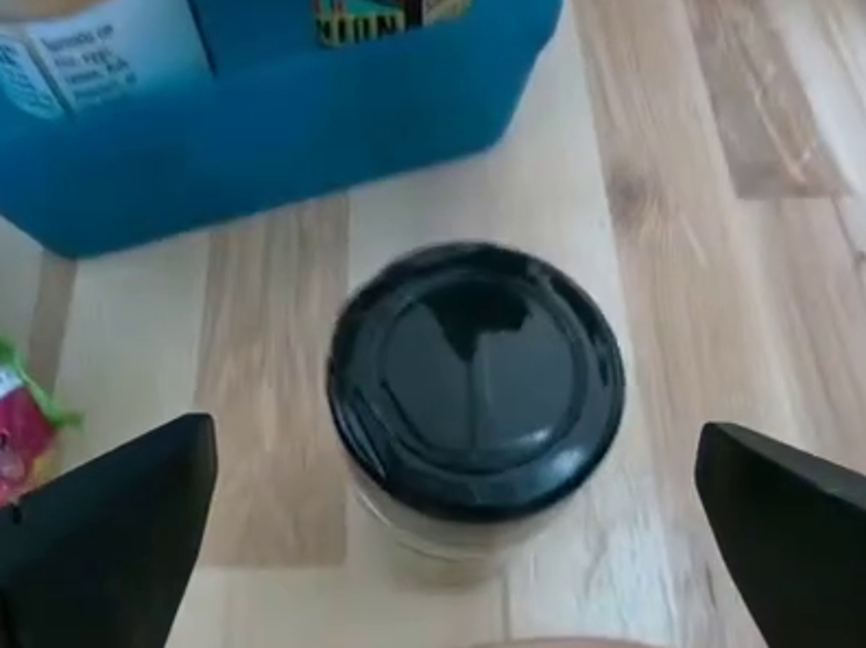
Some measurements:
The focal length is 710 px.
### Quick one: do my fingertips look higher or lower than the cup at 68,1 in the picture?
Lower

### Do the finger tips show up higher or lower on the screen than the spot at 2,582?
Higher

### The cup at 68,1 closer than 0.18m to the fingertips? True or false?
True

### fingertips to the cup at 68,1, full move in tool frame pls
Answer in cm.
8.3cm to the left / 6.9cm up / 7.5cm forward

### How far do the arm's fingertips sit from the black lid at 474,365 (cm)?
roughly 1.4cm

